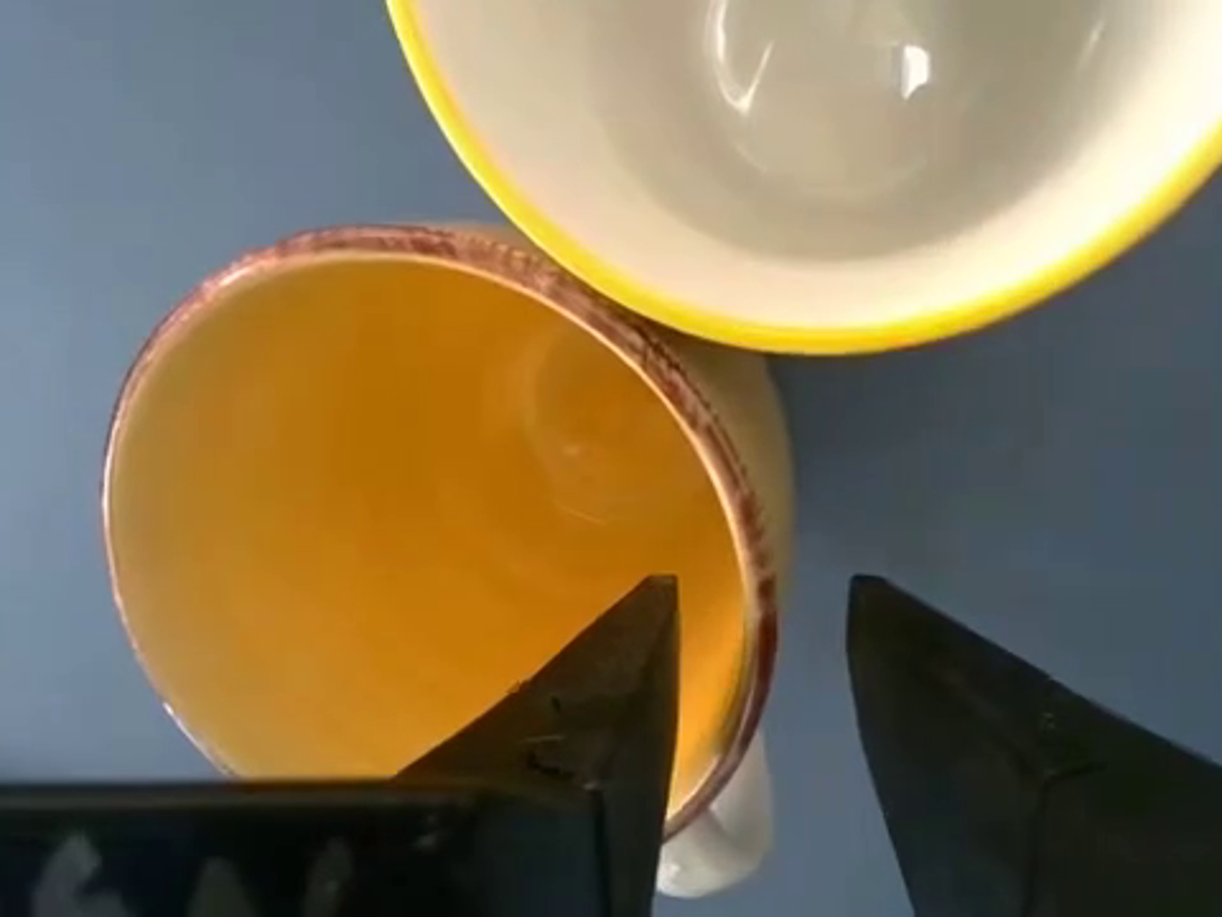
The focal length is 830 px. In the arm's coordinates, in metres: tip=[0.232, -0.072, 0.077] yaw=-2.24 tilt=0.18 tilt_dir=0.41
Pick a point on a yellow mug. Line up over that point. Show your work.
Yellow mug: pixel (403, 510)
Spot straight below the gripper: (765, 610)
Offset right in the image ≈ -0.063 m
Offset up in the image ≈ 0.004 m
Image right, in the arm's axes = (cos(yaw), sin(yaw)) = (cos(-2.24), sin(-2.24)) = (-0.620, -0.784)
Image up, in the arm's axes = (-sin(yaw), cos(yaw)) = (0.784, -0.620)
Move = offset right · image right + offset up · image up = -0.063 · (-0.620, -0.784) + 0.004 · (0.784, -0.620) = (0.042, 0.047) m
Goal = tip + move = (0.232, -0.072) + (0.042, 0.047) = (0.274, -0.025) m
Distance to move = √(0.042² + 0.047²) = 0.063 m
Already lined up (within 0.02 m)? 0.063 ≥ 0.02, so no
